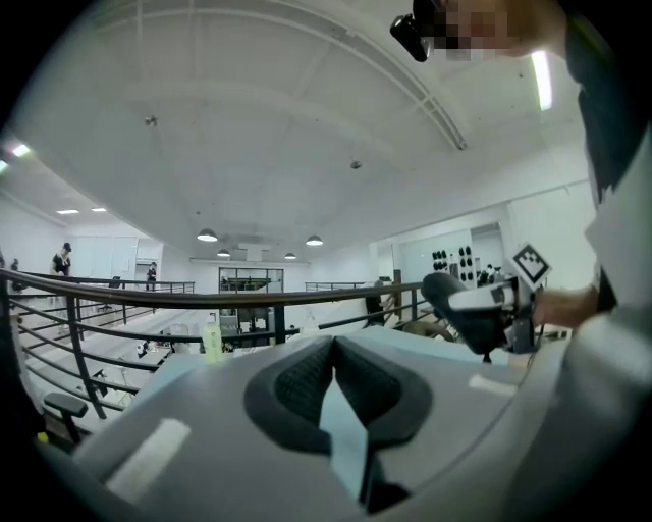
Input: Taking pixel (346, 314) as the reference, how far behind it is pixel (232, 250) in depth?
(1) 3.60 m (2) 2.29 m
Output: 1
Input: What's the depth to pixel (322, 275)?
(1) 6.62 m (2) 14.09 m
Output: 1
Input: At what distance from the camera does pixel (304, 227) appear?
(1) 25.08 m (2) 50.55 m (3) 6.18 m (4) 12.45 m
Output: 3
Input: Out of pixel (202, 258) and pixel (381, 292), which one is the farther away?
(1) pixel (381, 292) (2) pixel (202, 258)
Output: 2
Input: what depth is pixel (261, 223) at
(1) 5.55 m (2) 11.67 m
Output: 1
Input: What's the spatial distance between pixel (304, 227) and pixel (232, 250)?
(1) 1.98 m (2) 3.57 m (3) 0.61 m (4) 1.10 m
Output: 2
